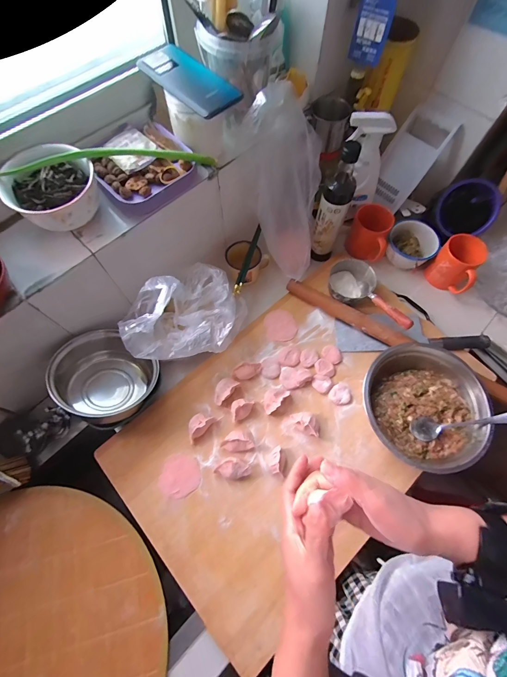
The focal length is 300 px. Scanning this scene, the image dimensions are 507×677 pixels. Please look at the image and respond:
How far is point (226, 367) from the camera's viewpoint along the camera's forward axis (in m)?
0.610

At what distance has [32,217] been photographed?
41.5 cm

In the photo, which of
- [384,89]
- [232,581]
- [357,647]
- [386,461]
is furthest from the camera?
[384,89]

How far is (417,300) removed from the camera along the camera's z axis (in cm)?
75.2

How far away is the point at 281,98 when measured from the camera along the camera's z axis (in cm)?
46.5

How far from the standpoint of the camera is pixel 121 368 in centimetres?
58.4

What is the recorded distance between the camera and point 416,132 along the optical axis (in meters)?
0.671

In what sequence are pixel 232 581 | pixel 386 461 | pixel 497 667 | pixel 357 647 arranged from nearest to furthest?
pixel 497 667
pixel 357 647
pixel 232 581
pixel 386 461

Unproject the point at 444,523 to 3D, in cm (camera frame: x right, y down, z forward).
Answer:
(17.0, 16.5, 27.1)

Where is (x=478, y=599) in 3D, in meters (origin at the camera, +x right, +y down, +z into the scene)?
(0.194, 0.226, 0.263)

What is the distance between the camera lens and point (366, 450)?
1.789 feet

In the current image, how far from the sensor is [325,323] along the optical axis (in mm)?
645

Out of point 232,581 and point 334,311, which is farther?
point 334,311

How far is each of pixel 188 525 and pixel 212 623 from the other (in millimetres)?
133

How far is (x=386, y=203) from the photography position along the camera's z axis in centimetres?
73.5

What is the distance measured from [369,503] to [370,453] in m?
0.301

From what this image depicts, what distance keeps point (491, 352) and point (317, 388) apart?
0.440 m

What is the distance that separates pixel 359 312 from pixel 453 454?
295 millimetres

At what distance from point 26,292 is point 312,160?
522 mm

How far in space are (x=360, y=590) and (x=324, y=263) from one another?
0.622 metres

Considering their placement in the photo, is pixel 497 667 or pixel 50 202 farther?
pixel 50 202

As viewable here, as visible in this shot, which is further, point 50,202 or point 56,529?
point 56,529

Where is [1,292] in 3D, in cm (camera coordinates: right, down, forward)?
(-34.2, -6.2, 41.1)
